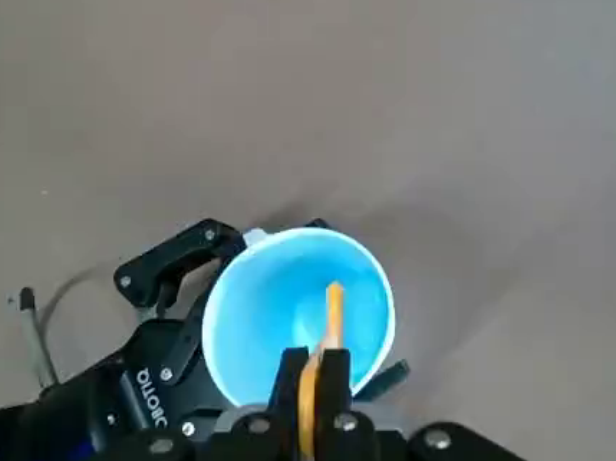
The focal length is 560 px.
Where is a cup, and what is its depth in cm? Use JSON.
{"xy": [267, 300], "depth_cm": 24.1}
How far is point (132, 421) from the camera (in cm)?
23.3
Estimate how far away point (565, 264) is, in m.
0.28
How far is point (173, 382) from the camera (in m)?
0.23
